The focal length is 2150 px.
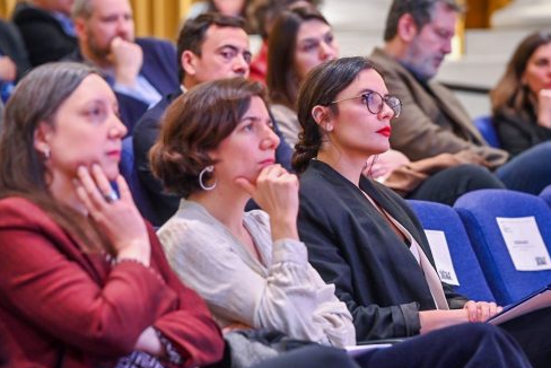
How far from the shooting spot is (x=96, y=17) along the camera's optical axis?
8.12m

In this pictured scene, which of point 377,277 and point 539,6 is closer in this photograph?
point 377,277

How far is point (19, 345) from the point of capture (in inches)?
135

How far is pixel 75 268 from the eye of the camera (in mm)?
3424

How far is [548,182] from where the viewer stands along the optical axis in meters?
7.24

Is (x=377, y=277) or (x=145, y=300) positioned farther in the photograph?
(x=377, y=277)

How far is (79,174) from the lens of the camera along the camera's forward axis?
362cm

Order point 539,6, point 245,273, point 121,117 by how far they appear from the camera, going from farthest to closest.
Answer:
1. point 539,6
2. point 121,117
3. point 245,273

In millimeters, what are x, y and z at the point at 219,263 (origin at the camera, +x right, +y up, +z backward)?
(-106, -150, -4055)

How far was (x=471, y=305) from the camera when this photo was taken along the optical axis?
4.74m

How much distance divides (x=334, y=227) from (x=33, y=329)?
1380 mm

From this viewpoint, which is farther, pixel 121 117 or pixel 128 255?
pixel 121 117

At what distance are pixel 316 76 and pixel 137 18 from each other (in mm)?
7921

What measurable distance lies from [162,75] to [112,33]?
12.5 inches

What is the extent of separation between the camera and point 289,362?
346 cm

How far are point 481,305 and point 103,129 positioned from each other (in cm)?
134

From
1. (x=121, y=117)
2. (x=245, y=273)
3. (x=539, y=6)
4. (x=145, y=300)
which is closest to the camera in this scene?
(x=145, y=300)

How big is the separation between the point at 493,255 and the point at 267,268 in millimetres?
1567

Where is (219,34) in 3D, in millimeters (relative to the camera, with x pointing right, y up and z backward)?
(-172, 461, -6628)

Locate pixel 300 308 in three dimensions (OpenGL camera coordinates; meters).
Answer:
(0.05, -0.24, -4.06)

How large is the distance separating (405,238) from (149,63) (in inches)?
137

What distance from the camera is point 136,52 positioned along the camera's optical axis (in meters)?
7.84

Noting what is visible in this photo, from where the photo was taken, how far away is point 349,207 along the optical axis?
4.80 metres
